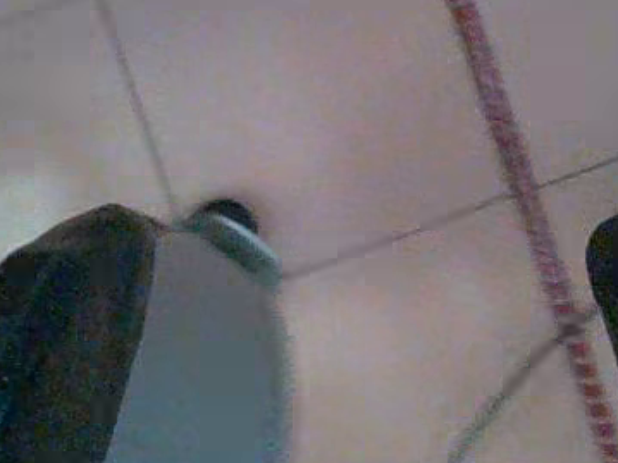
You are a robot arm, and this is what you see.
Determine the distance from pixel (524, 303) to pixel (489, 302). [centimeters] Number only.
3.2

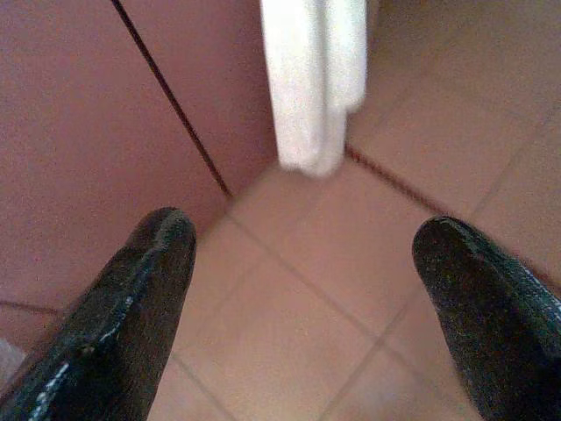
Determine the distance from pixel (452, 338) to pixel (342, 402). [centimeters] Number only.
64.8

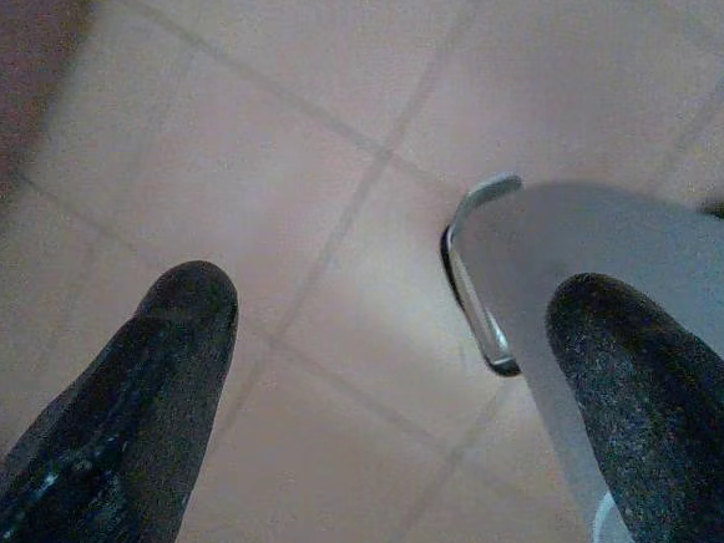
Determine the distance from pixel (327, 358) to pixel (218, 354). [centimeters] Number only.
60.3

